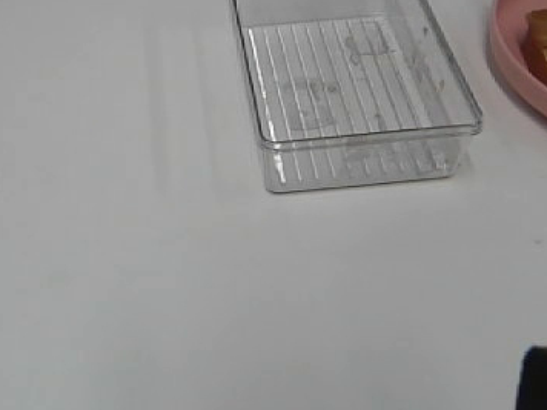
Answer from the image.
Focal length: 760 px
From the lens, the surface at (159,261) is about 44.1 centimetres away.
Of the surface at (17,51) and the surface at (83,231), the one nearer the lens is the surface at (83,231).
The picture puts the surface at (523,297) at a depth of 43.7 centimetres.
